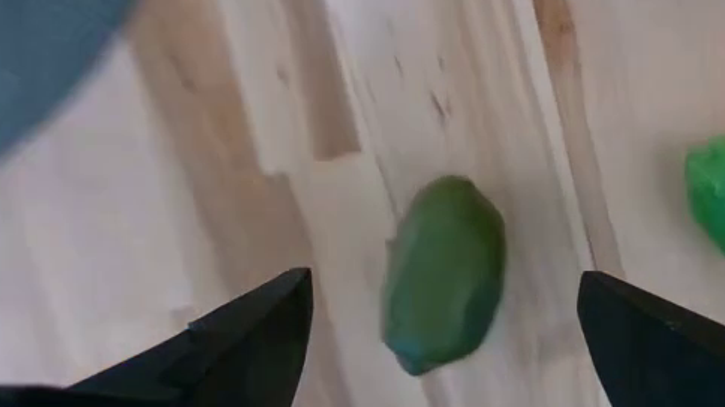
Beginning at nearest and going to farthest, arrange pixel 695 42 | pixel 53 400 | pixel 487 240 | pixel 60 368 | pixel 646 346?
pixel 53 400
pixel 646 346
pixel 487 240
pixel 695 42
pixel 60 368

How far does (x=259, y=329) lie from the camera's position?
77mm

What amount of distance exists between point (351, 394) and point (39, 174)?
6.61 inches

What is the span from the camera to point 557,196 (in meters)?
0.213

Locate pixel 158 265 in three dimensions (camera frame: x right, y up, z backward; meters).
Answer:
(-0.090, -0.028, -0.224)

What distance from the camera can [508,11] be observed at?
0.211 meters

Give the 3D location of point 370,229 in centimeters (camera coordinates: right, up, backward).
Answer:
(0.4, -1.2, -21.8)

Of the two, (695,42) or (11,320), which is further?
(11,320)

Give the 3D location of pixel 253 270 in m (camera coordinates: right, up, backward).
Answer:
(-0.048, -0.030, -0.222)

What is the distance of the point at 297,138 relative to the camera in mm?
218

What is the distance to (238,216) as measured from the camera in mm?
221

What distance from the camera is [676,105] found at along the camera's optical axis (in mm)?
208

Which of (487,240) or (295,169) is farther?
(295,169)

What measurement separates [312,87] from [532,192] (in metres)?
0.109

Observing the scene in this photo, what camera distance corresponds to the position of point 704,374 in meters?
0.064

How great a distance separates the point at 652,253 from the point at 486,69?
0.377 feet

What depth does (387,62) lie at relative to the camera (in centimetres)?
21.5

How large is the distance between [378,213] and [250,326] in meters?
0.144

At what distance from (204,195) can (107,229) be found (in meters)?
0.045

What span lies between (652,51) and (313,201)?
16.8cm

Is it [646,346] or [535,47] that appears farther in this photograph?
[535,47]

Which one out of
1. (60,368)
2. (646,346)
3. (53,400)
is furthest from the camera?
(60,368)

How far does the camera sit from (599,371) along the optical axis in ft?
0.303
